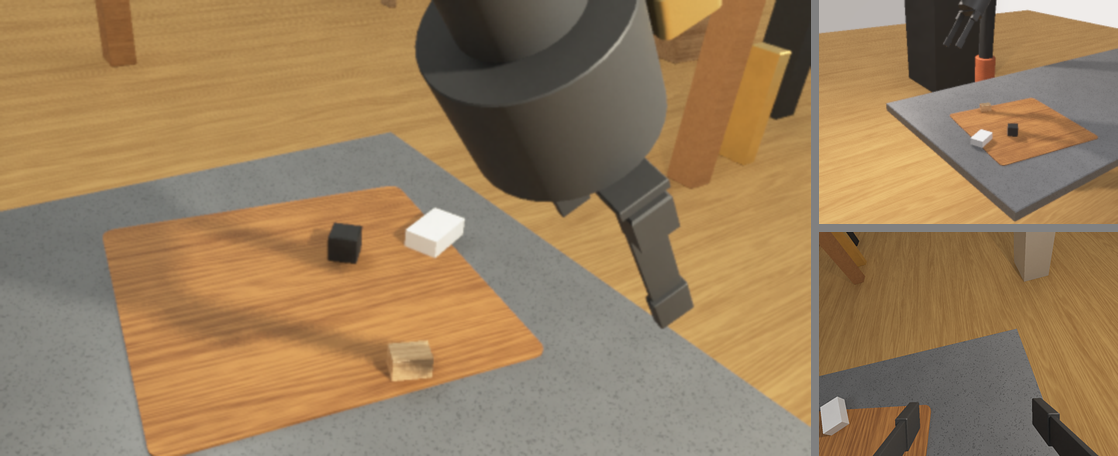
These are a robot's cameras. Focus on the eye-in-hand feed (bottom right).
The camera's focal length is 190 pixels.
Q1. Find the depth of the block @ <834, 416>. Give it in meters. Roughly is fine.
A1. approx. 0.34 meters

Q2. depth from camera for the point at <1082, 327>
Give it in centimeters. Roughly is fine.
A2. approx. 109 centimeters

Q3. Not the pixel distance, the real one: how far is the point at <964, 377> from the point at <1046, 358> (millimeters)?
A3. approx. 803 millimeters

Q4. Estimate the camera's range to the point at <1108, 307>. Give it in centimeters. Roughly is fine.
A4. approx. 113 centimeters

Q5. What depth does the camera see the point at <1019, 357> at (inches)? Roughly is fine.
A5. approx. 14 inches

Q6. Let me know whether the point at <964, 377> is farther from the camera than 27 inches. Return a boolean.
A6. false

